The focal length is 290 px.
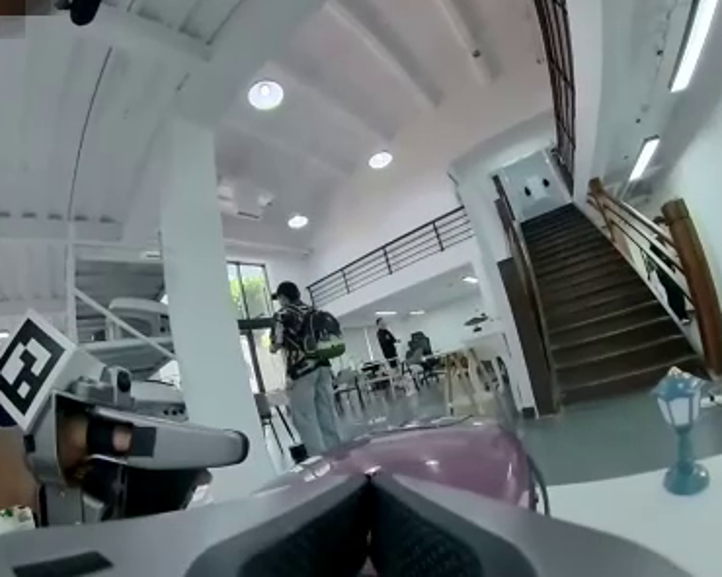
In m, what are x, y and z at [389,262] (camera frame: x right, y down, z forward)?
(0.724, -0.688, 7.616)

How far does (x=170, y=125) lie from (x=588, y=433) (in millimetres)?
3121

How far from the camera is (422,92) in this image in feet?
20.673

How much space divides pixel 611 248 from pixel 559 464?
3.410 m

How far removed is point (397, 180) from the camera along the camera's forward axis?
7.626 metres

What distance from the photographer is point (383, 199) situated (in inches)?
307.82

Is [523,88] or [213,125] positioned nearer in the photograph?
[213,125]

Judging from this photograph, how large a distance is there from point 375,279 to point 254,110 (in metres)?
4.803

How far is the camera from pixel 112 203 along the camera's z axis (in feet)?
7.140

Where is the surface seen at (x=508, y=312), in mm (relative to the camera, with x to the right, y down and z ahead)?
(1184, 175, 2207)

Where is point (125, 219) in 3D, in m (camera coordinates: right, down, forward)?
(-2.099, -0.677, 2.282)

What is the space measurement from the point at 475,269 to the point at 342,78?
4906mm

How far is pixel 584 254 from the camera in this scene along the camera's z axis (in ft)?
11.621

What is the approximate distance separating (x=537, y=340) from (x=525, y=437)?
0.768 metres

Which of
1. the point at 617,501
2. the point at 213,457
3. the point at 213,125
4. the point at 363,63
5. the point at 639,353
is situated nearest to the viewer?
the point at 213,457

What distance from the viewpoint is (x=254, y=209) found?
6791mm

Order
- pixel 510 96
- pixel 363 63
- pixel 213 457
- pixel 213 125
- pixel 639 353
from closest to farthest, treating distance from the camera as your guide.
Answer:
pixel 213 457 → pixel 213 125 → pixel 639 353 → pixel 363 63 → pixel 510 96

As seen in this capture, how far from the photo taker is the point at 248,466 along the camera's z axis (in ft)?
3.710

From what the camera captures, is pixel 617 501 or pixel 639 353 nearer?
pixel 617 501

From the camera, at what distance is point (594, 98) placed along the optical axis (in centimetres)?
204.9

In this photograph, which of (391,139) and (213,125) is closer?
(213,125)

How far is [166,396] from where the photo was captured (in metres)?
1.231

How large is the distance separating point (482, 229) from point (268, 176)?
614.8 cm
